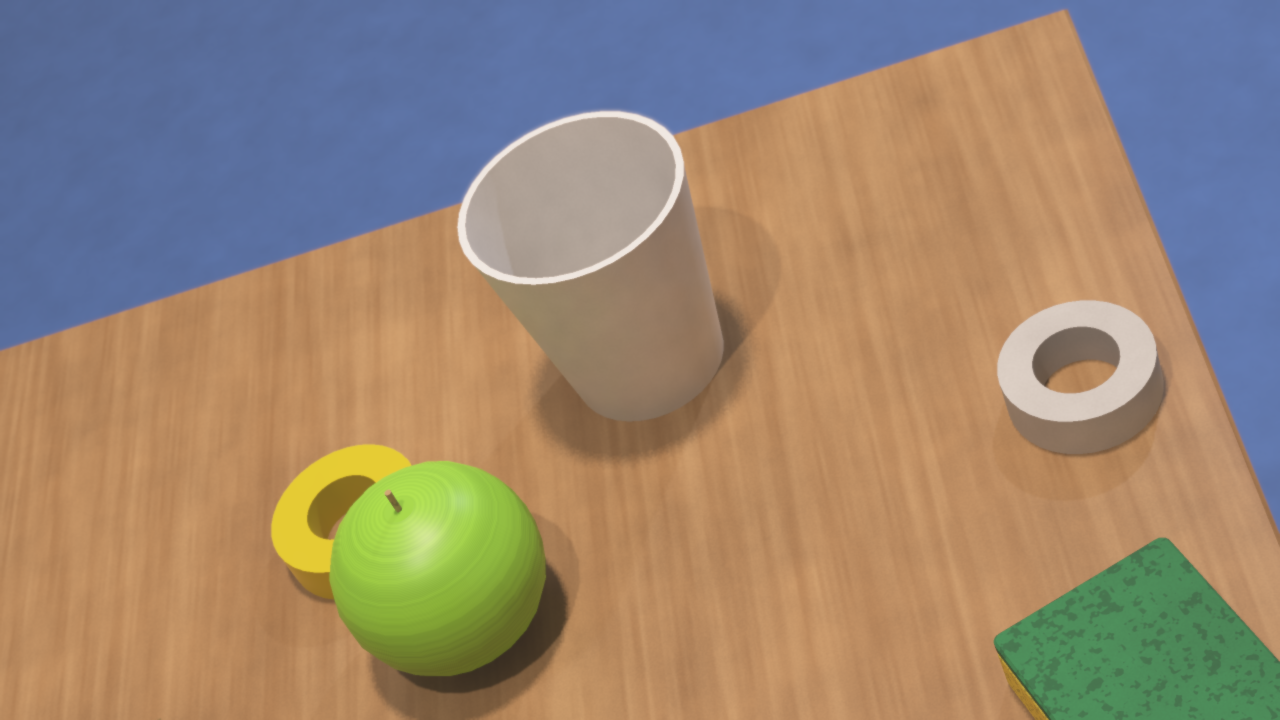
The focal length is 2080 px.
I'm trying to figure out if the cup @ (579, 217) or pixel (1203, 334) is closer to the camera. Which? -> cup @ (579, 217)
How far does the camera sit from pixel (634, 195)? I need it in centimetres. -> 83.3
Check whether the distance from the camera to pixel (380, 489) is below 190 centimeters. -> Yes
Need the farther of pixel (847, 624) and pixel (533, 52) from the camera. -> pixel (533, 52)
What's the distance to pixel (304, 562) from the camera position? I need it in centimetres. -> 81.5
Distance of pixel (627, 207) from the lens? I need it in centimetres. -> 83.8
